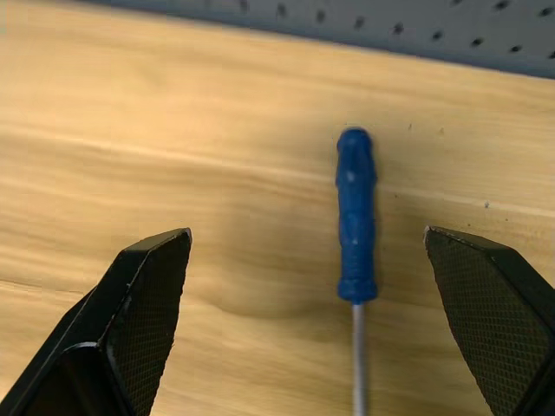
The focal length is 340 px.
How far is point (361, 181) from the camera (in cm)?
16.5
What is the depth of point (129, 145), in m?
0.191
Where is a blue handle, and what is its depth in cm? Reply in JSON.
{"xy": [355, 177], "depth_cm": 16.6}
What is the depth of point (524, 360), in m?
0.062
